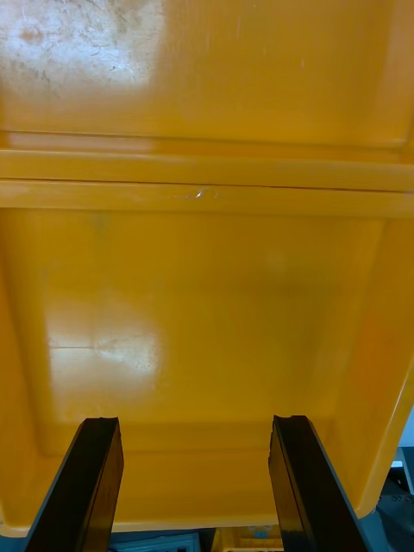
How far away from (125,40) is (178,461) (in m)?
0.36

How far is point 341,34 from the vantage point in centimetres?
21.4

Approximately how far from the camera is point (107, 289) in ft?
0.89

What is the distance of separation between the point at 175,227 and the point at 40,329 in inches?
5.73

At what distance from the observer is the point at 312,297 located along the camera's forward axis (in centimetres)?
28.8

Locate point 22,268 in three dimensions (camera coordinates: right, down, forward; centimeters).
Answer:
(-13.6, 0.1, 26.1)

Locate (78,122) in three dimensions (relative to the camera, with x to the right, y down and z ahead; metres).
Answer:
(-0.080, -0.096, 0.224)

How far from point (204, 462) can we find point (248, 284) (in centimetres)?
19.8

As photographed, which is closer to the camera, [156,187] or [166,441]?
[156,187]

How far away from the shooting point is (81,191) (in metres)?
0.18

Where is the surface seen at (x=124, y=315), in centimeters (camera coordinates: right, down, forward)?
(-6.2, 4.0, 28.3)

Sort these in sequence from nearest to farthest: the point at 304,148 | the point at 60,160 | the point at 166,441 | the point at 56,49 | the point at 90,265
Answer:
the point at 60,160
the point at 56,49
the point at 304,148
the point at 90,265
the point at 166,441

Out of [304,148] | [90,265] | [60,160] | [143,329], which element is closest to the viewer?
[60,160]

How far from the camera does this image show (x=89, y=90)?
217 mm

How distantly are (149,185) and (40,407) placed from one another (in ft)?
0.84

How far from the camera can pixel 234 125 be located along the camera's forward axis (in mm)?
231

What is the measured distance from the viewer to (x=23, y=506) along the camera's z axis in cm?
30.5

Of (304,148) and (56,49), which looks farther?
(304,148)

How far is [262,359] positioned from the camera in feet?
1.02

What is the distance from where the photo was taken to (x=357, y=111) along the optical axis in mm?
233

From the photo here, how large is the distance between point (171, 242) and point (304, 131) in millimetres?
124

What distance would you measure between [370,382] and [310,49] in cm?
26.2

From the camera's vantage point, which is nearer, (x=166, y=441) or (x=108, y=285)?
(x=108, y=285)
